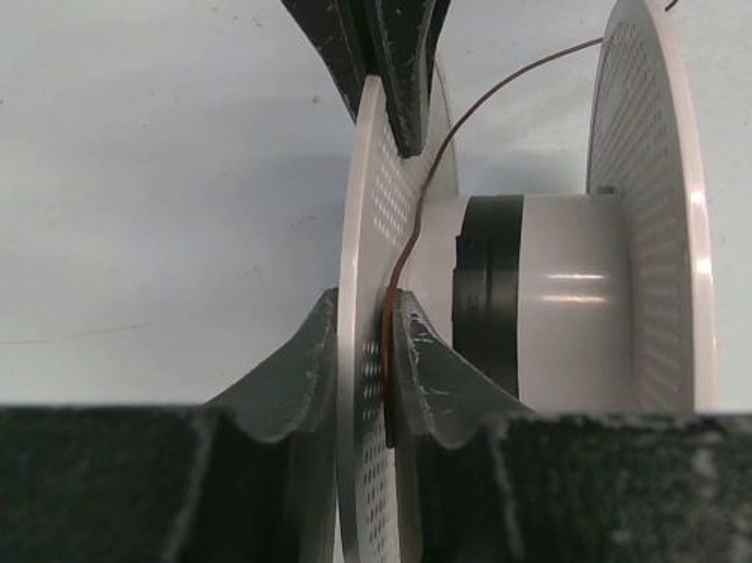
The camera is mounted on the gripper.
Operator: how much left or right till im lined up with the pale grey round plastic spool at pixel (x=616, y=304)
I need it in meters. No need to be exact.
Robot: 0.06 to the right
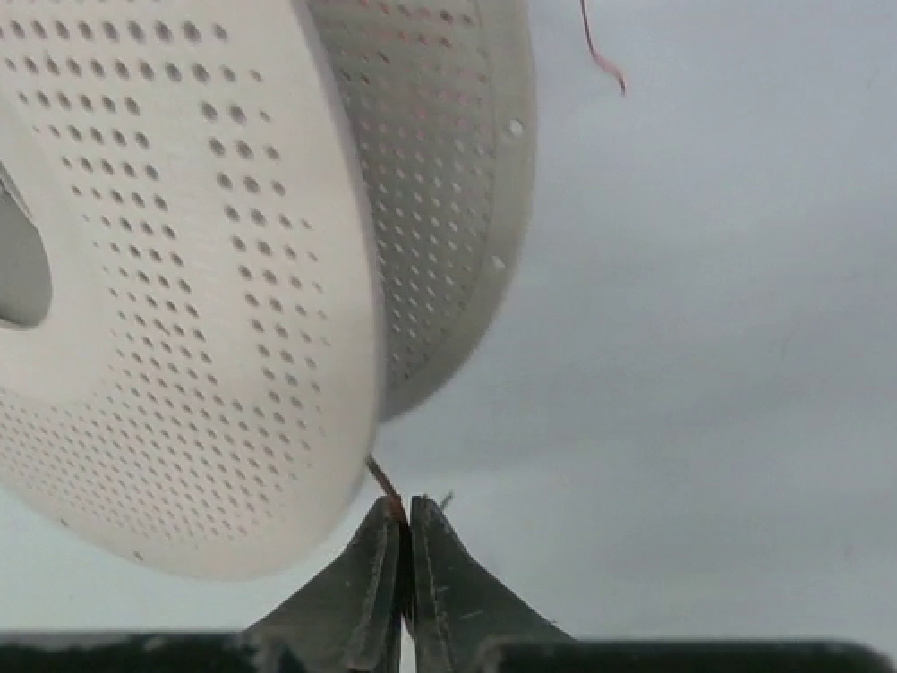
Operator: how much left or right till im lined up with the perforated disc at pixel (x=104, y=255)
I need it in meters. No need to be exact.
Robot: 0.05 to the left
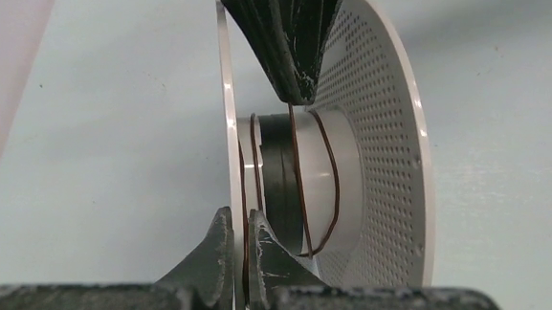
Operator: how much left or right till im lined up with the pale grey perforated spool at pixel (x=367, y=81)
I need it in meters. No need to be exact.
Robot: 0.06 to the right
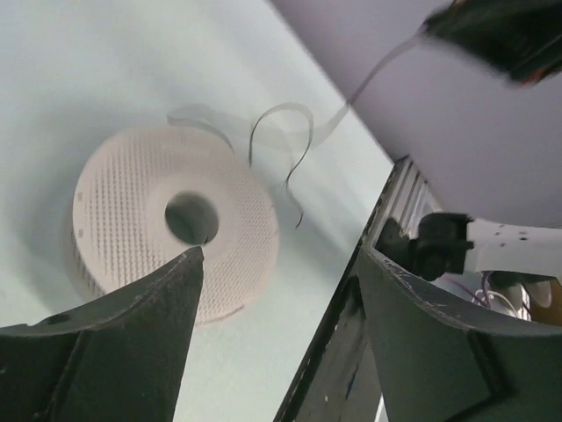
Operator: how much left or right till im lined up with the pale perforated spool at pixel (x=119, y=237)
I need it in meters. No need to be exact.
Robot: 0.13 to the left
